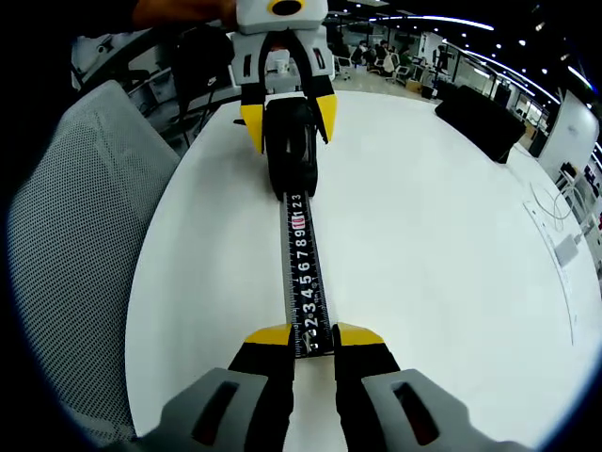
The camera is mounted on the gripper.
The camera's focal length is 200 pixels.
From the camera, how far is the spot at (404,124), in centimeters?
About 31.3 cm.
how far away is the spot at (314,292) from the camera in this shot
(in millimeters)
Its depth is about 132 mm.
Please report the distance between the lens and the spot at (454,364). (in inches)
Estimated at 3.8 in.
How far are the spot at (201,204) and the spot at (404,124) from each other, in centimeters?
Looks like 36.8 cm.
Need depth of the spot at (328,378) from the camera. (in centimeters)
It's roughly 10.3 cm from the lens.
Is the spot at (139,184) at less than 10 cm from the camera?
no
